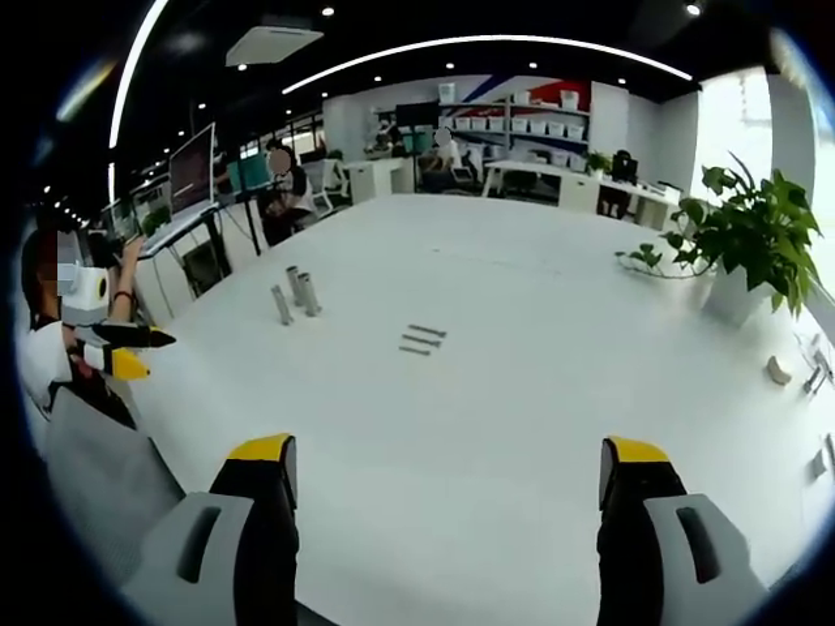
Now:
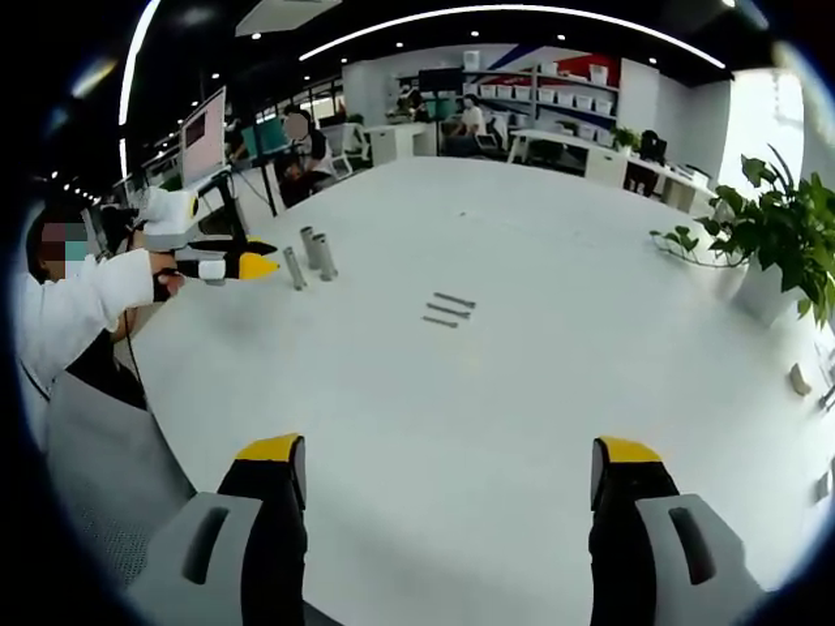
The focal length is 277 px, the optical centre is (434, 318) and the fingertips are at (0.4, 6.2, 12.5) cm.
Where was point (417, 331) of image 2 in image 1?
[394, 362]
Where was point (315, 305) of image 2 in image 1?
[299, 339]
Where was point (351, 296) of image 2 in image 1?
[333, 330]
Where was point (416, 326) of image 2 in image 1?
[394, 357]
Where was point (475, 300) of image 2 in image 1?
[446, 330]
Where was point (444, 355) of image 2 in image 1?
[419, 380]
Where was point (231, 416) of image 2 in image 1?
[226, 439]
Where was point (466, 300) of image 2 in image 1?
[438, 330]
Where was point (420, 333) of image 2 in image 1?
[397, 363]
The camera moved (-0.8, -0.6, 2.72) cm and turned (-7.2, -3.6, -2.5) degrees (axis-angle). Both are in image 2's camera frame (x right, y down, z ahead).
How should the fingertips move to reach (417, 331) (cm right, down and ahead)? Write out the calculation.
Same point in image 1: (394, 362)
Lens distortion: small
With the camera's turn undone = (394, 362) rotated by (7.2, 3.6, 2.5) degrees = (411, 325)
Shift in x = 411 − 417 = -6 px, too small to triangulate
Depth by eye ≈ 28.7 cm
Right of the camera = (x − centre x) × depth / focal length = (417 − 434) × 28.7 / 277 = -1.8 cm
Down from the camera = (y − centre y) × depth / focal length = (331 − 318) × 28.7 / 277 = 1.3 cm
Offset = (right, down, depth) − fingertips = (-1.8, 1.3, 28.7) − (0.4, 6.2, 12.5) = (-2.2, -4.9, 16.2) cm
If I closed now, would that point be between the fingertips? no
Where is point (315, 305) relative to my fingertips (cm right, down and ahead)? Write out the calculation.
Same point in image 1: (299, 339)
Lens distortion: small
With the camera's turn undone = (299, 339) rotated by (7.2, 3.6, 2.5) degrees = (320, 299)
Shift in y = 299 − 305 = -6 px, too small to triangulate
Depth by eye ≈ 32.7 cm
Right of the camera ≈ -15.1 cm
Down from the camera ≈ -1.6 cm
Offset = (right, down, depth) − fingertips = (-15.1, -1.6, 32.7) − (0.4, 6.2, 12.5) = (-15.5, -7.8, 20.2) cm
If I closed now, would that point be between the fingertips? no
